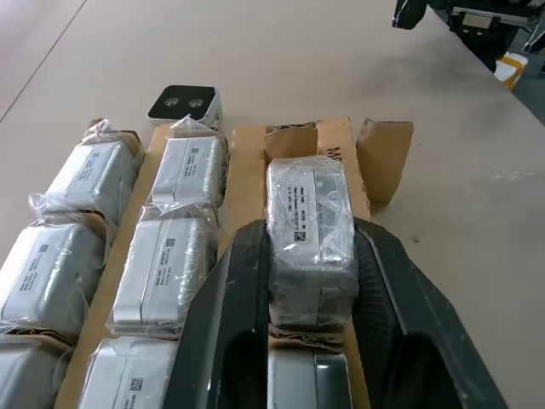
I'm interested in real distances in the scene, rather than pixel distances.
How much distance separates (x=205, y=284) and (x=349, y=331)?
2.04 inches

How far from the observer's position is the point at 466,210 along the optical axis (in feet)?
0.568

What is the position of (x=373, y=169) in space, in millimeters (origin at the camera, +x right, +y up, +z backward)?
(50, 18, -168)

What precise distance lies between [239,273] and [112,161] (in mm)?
110

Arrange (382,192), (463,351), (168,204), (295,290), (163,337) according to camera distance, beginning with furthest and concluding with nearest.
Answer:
(382,192), (168,204), (163,337), (295,290), (463,351)

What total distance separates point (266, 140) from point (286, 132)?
11 mm

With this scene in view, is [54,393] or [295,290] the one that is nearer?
[295,290]

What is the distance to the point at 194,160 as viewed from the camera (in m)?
0.148

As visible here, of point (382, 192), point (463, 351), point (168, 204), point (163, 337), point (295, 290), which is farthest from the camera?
point (382, 192)

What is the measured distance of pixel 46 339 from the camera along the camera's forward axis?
10.7 cm

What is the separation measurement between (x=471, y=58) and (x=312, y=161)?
0.246 m

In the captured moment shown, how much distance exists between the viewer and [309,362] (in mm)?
92

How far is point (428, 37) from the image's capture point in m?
0.293

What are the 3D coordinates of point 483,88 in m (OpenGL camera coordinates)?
(0.153, 0.085, -0.243)

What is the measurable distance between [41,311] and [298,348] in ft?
0.278

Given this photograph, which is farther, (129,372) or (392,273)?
(129,372)

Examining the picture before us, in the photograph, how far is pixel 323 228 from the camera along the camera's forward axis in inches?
3.32

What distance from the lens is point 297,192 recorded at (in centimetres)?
9.4

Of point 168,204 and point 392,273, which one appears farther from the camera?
point 168,204

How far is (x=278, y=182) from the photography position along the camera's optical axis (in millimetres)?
98

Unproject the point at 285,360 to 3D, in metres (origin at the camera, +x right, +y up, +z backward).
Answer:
(0.004, -0.043, -0.093)

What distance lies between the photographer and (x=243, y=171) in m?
0.158

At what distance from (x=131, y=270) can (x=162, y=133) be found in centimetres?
9.1
